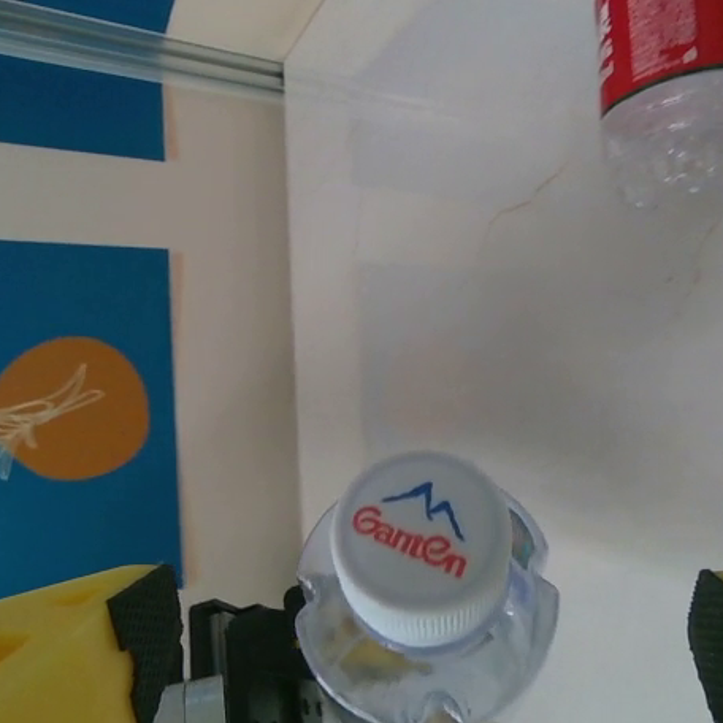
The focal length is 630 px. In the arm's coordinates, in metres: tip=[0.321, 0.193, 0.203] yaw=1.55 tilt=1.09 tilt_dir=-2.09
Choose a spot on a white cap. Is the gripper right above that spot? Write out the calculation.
White cap: pixel (420, 528)
Spot straight below the gripper: (494, 583)
Error right in the image ≈ -0.012 m
Error up in the image ≈ 0.007 m
Image right, in the arm's axes = (cos(yaw), sin(yaw)) = (cos(1.55), sin(1.55)) = (0.021, 1.000)
Image up, in the arm's axes = (-sin(yaw), cos(yaw)) = (-1.000, 0.021)
Move = error right * image right + error up * image up = -0.012 * (0.021, 1.000) + 0.007 * (-1.000, 0.021) = (-0.007, -0.012) m
Goal = tip + move = (0.321, 0.193) + (-0.007, -0.012) = (0.314, 0.181) m
Length of the move = sqrt((-0.007)^2 + (-0.012)^2) = 0.014 m
Lined up (within 0.02 m)? 0.014 < 0.02, so yes
